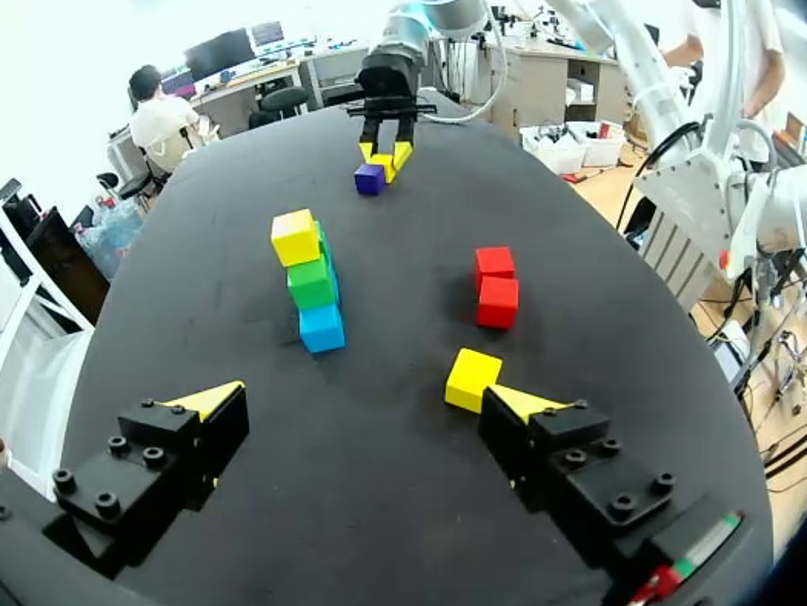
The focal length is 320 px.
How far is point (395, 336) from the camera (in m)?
0.26
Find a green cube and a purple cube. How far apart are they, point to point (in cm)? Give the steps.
Green cube: at (308, 279), depth ≈ 24.2 cm
Purple cube: at (369, 177), depth ≈ 40.2 cm
Gap across the image ≈ 13.4 cm
Depth gap = 40.2 - 24.2 = 16.0 cm
Straight-line distance = √(gap across the image² + depth gap²) = √(13.4² + 16.0²) = 20.9 cm
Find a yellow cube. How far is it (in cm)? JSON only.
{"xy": [475, 371], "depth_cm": 19.7}
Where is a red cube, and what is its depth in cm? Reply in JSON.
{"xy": [498, 293], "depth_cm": 23.9}
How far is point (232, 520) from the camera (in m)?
0.17
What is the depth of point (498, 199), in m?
0.37
